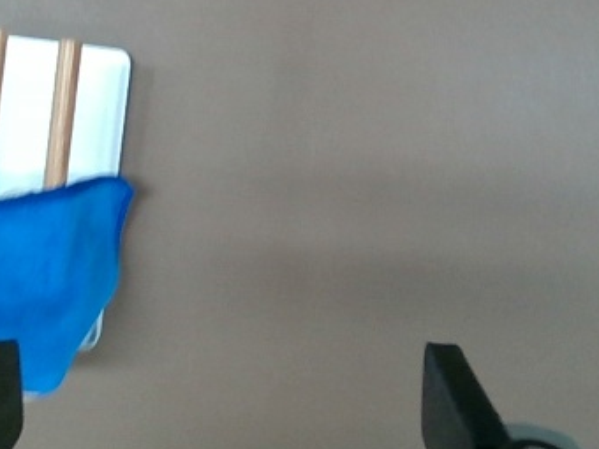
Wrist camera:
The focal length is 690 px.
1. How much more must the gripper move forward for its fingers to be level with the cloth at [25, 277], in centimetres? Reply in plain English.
The along-axis distance from the fingertips to the cloth at [25, 277] works out to 27.8 cm.
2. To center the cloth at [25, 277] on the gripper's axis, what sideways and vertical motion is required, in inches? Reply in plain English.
In the end effector's frame, pointing the fingers straight at the cloth at [25, 277] calls for a shift of 5.8 in to the left and 2.4 in down.
